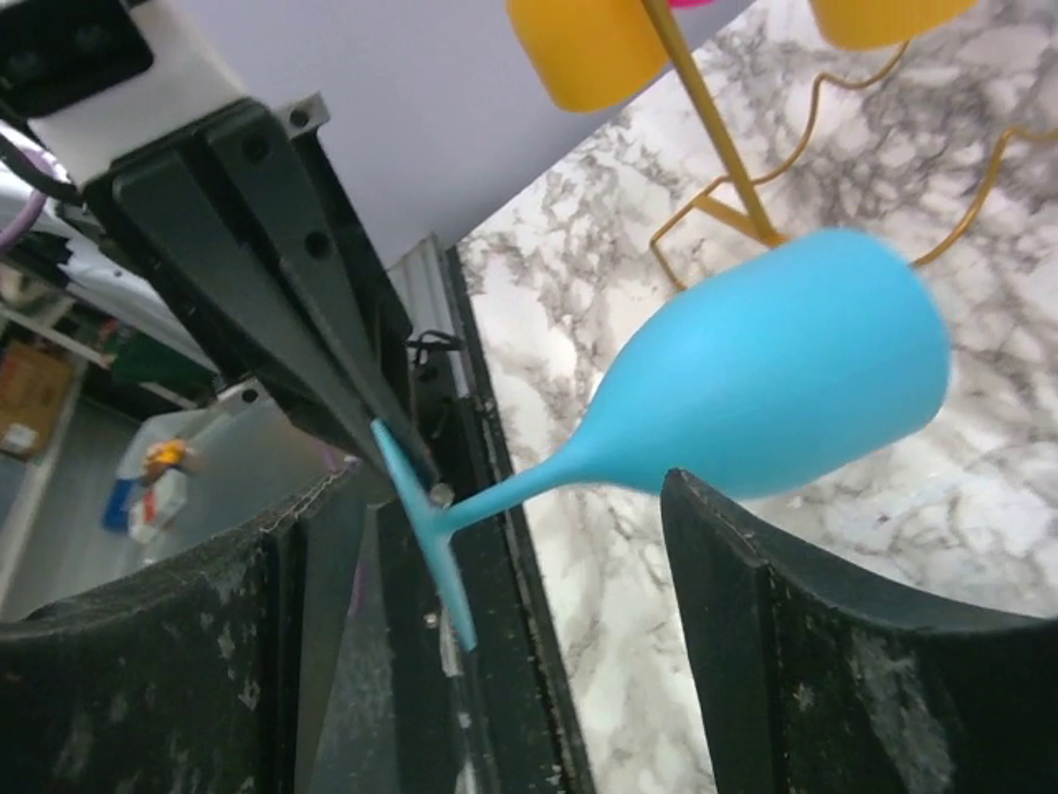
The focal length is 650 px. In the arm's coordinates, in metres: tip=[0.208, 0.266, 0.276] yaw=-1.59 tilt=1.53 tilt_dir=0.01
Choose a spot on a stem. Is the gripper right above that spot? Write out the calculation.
Stem: pixel (529, 488)
Where the gripper would land: (813, 702)
Error right in the image ≈ -0.020 m
Error up in the image ≈ 0.025 m
Image right, in the arm's axes = (cos(yaw), sin(yaw)) = (cos(-1.59), sin(-1.59)) = (-0.019, -1.000)
Image up, in the arm's axes = (-sin(yaw), cos(yaw)) = (1.000, -0.019)
Move = error right * image right + error up * image up = -0.020 * (-0.019, -1.000) + 0.025 * (1.000, -0.019) = (0.025, 0.020) m
New position = tip + move = (0.208, 0.266) + (0.025, 0.020) = (0.233, 0.286) m
Length of the move = sqrt(0.025^2 + 0.020^2) = 0.032 m
Lined up (within 0.02 m)? 0.032 >= 0.02, so no
